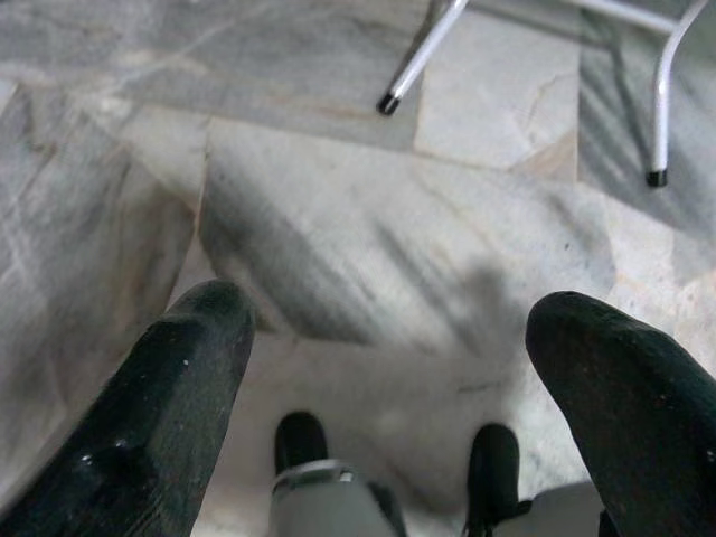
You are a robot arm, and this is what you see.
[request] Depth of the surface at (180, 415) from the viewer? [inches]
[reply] The camera is 2.5 inches from the surface at (180, 415).
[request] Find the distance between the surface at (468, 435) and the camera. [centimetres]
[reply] Approximately 66.0 centimetres.
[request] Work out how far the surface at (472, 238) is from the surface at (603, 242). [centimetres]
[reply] 23.7 centimetres or so.
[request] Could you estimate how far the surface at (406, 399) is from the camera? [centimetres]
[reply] Looks like 65.9 centimetres.
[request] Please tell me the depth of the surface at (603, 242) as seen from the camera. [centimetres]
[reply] The depth is 77.4 centimetres.
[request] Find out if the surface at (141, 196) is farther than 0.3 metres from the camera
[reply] Yes
